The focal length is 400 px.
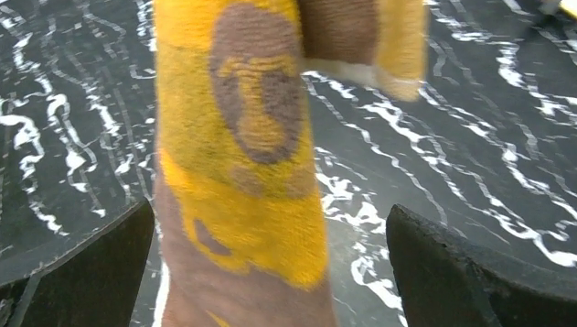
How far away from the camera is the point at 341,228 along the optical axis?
0.35m

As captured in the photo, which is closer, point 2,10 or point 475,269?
point 475,269

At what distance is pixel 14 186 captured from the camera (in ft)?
1.15

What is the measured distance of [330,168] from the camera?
0.38 meters

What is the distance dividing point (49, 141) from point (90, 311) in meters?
0.34

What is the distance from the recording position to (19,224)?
334 millimetres

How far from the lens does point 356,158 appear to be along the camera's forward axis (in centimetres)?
38.7

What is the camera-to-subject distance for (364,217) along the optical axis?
0.36 meters

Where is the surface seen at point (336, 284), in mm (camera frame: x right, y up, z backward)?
(40, -101, -330)

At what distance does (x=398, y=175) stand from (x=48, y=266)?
335 millimetres

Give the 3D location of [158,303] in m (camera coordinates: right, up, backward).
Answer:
(-0.104, -0.113, -0.312)

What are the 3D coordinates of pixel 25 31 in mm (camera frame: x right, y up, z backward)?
(-302, 151, -439)

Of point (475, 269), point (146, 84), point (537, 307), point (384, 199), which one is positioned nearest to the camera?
point (537, 307)

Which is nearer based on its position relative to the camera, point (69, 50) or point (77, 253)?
point (77, 253)

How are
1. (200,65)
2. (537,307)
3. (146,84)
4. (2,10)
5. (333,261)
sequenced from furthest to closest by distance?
(2,10), (146,84), (333,261), (200,65), (537,307)

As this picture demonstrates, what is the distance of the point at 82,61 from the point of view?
423mm

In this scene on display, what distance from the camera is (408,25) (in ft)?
0.32

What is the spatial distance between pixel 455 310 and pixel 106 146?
14.15 inches

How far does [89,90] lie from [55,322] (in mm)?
377

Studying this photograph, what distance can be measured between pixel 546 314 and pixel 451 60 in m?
0.44

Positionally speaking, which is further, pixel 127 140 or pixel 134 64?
pixel 134 64

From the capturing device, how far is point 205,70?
0.355 ft

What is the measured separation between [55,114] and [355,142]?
30.3cm
